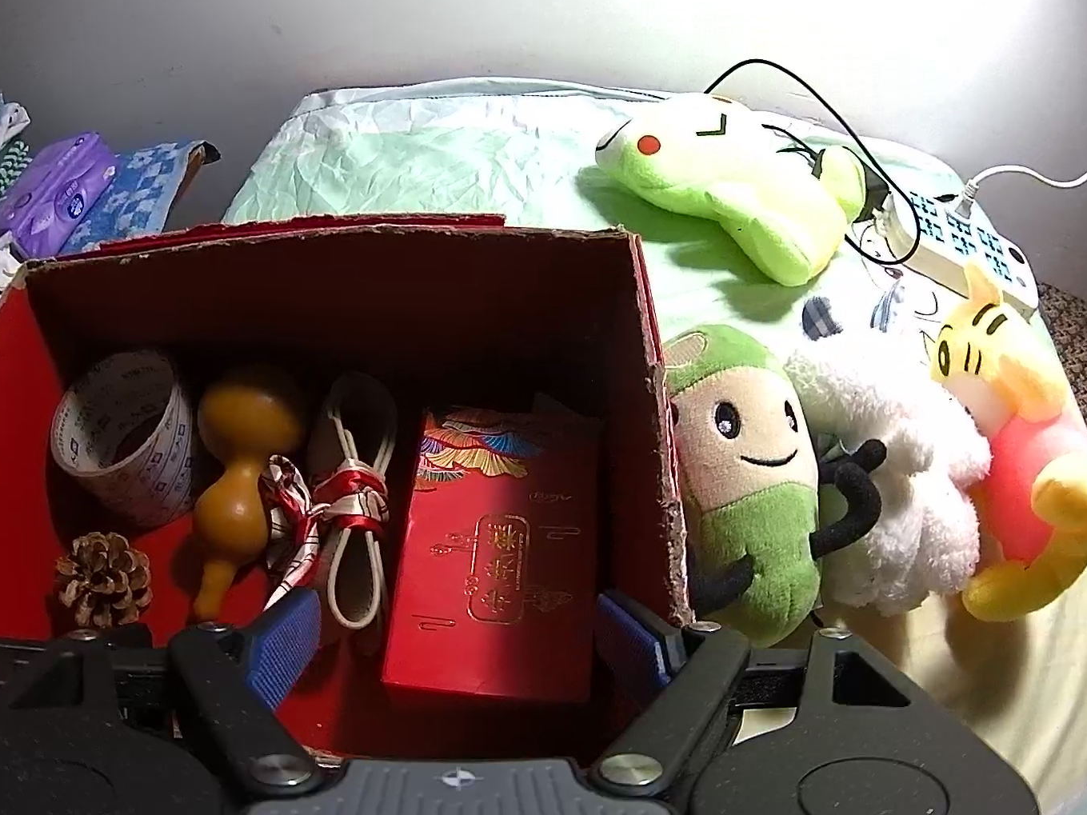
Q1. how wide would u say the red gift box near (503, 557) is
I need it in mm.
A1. 80mm

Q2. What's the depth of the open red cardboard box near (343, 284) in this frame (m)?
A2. 0.248m

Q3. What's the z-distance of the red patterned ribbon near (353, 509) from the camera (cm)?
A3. 25.3cm

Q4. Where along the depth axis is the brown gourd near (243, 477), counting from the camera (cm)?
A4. 27.8cm

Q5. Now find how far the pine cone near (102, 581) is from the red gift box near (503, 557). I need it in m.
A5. 0.193m

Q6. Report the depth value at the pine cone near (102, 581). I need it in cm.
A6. 24.8cm

